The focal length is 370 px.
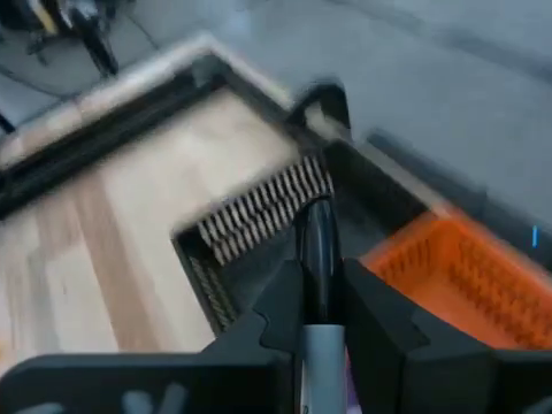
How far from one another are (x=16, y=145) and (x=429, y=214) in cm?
54.9

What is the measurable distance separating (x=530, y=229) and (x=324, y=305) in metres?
0.679

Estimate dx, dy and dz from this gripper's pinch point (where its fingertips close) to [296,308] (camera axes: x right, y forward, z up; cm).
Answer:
(-0.9, -3.5, -0.1)

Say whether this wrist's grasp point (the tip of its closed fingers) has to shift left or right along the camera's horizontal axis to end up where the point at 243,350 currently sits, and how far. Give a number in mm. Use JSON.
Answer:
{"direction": "left", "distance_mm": 18}

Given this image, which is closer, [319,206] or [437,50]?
[319,206]

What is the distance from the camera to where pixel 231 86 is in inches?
18.33

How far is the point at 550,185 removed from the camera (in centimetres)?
118.3

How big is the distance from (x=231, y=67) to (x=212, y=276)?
0.289 meters

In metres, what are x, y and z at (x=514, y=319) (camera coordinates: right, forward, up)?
(0.137, 0.208, -0.064)

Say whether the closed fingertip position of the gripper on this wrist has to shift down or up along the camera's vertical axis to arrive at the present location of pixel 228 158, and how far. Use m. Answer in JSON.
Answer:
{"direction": "up", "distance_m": 0.070}

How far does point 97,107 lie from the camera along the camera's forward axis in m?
0.529

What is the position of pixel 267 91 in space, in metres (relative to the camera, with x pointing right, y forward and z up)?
(-0.010, 0.418, 0.129)

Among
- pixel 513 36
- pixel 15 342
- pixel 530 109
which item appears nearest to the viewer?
pixel 15 342

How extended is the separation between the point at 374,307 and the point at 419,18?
2.278 meters

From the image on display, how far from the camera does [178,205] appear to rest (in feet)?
1.206

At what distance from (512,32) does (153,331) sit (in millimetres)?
2063

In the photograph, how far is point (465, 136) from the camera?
1.397 m

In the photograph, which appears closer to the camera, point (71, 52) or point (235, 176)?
point (235, 176)

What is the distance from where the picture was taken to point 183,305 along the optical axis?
0.976ft

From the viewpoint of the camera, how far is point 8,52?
115.54 inches

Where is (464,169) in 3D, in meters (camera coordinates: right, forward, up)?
(0.670, 1.309, 0.133)

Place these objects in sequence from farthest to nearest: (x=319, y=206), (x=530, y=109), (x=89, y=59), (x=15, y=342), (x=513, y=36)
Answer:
(x=89, y=59) → (x=513, y=36) → (x=530, y=109) → (x=15, y=342) → (x=319, y=206)

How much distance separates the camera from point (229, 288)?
29.1cm

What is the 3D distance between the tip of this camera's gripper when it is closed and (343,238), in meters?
0.190

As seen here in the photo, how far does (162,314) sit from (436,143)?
1.363m

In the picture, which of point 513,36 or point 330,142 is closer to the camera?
point 330,142

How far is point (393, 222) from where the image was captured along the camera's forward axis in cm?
27.5
